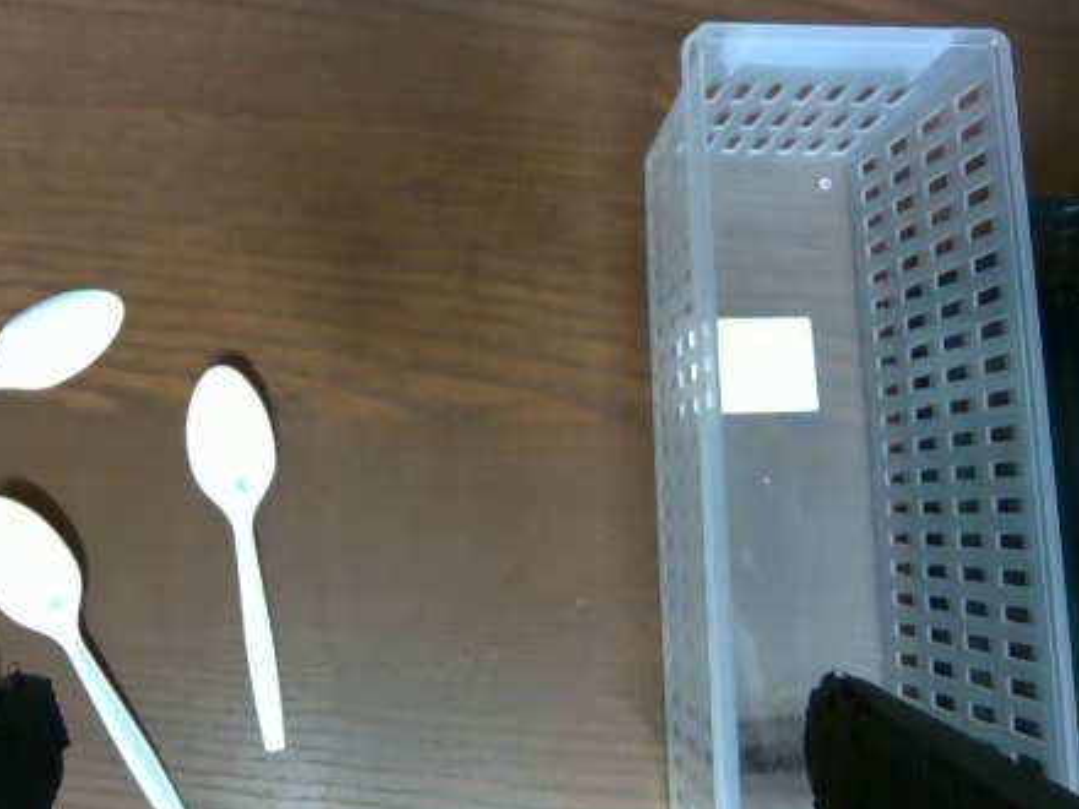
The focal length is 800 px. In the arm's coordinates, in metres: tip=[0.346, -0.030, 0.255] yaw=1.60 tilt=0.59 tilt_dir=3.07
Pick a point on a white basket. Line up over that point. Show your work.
White basket: at (864, 555)
Where the gripper would land: (382, 591)
Error right in the picture: about 0.224 m
Error up in the picture: about 0.016 m
Picture right, in the arm's axes = (cos(yaw), sin(yaw)) = (cos(1.60), sin(1.60)) = (-0.029, 1.000)
Picture up, in the arm's axes = (-sin(yaw), cos(yaw)) = (-1.000, -0.029)
Move = error right * picture right + error up * picture up = 0.224 * (-0.029, 1.000) + 0.016 * (-1.000, -0.029) = (-0.022, 0.224) m
New position = tip + move = (0.346, -0.030) + (-0.022, 0.224) = (0.324, 0.194) m
Distance to move = sqrt((-0.022)^2 + 0.224^2) = 0.225 m
Lined up to begin with (within 0.02 m)? 0.225 >= 0.02, so no
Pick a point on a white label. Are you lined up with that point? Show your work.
White label: at (766, 341)
Where the gripper would land: (382, 591)
Error right in the picture: about 0.180 m
Error up in the picture: about 0.117 m
Picture right, in the arm's axes = (cos(yaw), sin(yaw)) = (cos(1.60), sin(1.60)) = (-0.029, 1.000)
Picture up, in the arm's axes = (-sin(yaw), cos(yaw)) = (-1.000, -0.029)
Move = error right * picture right + error up * picture up = 0.180 * (-0.029, 1.000) + 0.117 * (-1.000, -0.029) = (-0.122, 0.177) m
New position = tip + move = (0.346, -0.030) + (-0.122, 0.177) = (0.224, 0.147) m
Distance to move = sqrt((-0.122)^2 + 0.177^2) = 0.215 m
Lined up (within 0.02 m)? 0.215 >= 0.02, so no
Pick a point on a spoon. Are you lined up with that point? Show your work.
Spoon: at (57, 337)
Where the gripper would land: (382, 591)
Error right in the picture: about -0.148 m
Error up in the picture: about 0.112 m
Picture right, in the arm's axes = (cos(yaw), sin(yaw)) = (cos(1.60), sin(1.60)) = (-0.029, 1.000)
Picture up, in the arm's axes = (-sin(yaw), cos(yaw)) = (-1.000, -0.029)
Move = error right * picture right + error up * picture up = -0.148 * (-0.029, 1.000) + 0.112 * (-1.000, -0.029) = (-0.108, -0.151) m
New position = tip + move = (0.346, -0.030) + (-0.108, -0.151) = (0.238, -0.181) m
Distance to move = sqrt((-0.108)^2 + (-0.151)^2) = 0.186 m
Lined up (within 0.02 m)? 0.186 >= 0.02, so no
